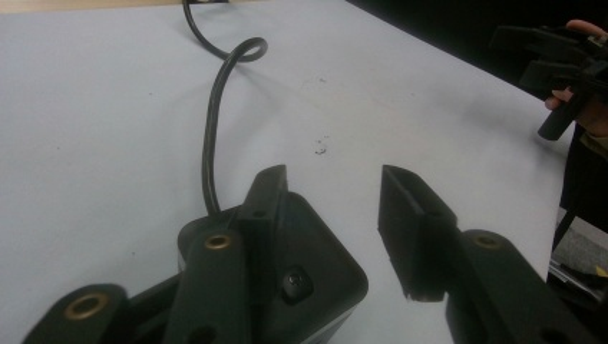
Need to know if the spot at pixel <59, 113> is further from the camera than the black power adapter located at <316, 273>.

Yes.

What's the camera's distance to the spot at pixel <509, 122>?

16.3 inches.

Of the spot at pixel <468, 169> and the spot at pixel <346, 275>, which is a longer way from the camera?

The spot at pixel <468, 169>.

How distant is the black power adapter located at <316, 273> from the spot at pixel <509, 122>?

16.4 inches.

